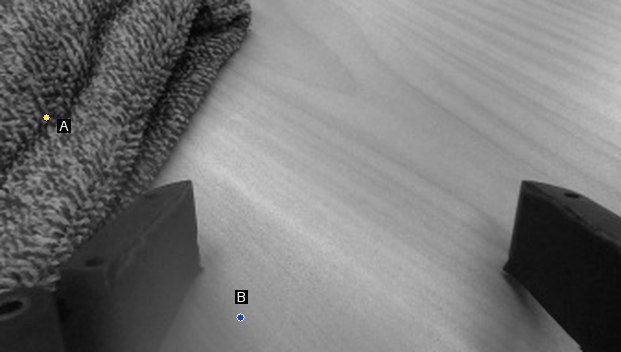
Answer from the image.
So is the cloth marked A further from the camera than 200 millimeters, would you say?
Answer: No
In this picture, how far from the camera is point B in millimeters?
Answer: 98 millimeters
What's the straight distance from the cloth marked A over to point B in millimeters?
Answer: 74 millimeters
